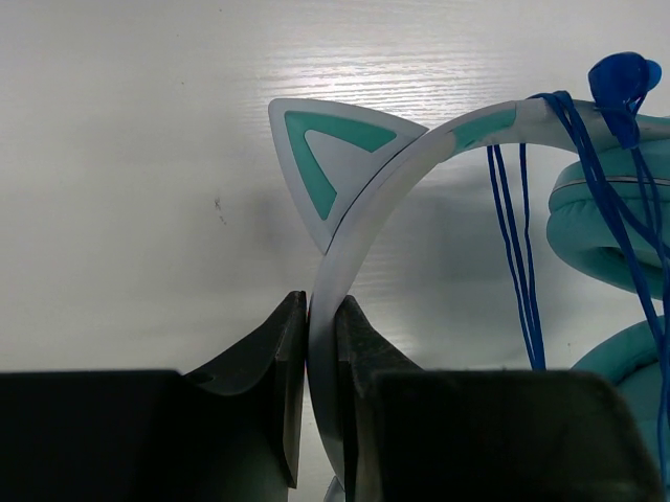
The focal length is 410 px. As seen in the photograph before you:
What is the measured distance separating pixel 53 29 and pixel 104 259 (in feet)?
0.34

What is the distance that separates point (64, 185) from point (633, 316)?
0.32m

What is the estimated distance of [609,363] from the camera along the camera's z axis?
0.15m

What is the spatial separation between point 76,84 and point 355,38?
133 millimetres

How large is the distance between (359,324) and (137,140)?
0.484 ft

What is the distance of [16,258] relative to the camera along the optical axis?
7.30 inches

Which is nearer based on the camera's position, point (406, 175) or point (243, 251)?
point (406, 175)

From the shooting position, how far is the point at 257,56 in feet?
0.65

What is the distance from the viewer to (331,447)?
4.83 inches

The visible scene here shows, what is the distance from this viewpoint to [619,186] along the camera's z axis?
0.430ft

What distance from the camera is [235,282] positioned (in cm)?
20.3

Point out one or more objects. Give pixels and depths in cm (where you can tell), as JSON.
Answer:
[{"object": "teal ear cups", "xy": [581, 222], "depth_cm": 13.6}, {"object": "cat ear", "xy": [330, 157], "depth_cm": 13.0}, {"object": "blue cable", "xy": [518, 264]}]

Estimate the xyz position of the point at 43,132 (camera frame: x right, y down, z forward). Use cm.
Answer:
(-13.4, -5.7, 18.4)

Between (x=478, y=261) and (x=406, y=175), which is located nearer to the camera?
(x=406, y=175)

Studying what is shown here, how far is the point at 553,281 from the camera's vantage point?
9.18 inches

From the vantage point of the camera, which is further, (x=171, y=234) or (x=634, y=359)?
(x=171, y=234)

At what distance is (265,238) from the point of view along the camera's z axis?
20.4cm

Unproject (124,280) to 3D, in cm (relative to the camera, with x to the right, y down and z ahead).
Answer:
(-10.2, 1.1, 19.4)
